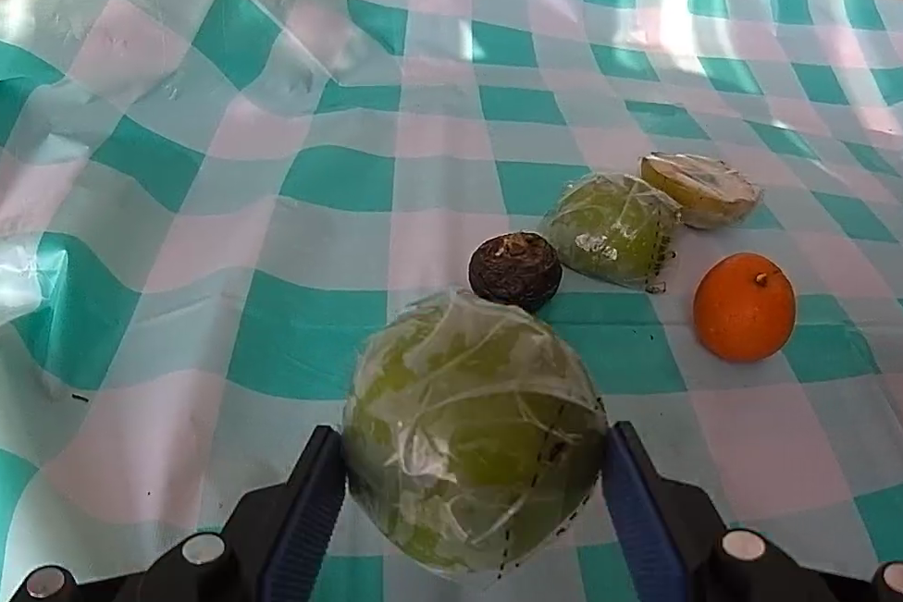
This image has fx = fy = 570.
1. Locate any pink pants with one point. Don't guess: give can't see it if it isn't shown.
can't see it
2. Where in the image do you see a wrapped green fruit, and how far from the camera (in centimetres)? Don't guess: give can't see it if it isn't shown.
<473, 443>, 10 cm
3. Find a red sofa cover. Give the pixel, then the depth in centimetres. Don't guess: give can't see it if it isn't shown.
can't see it
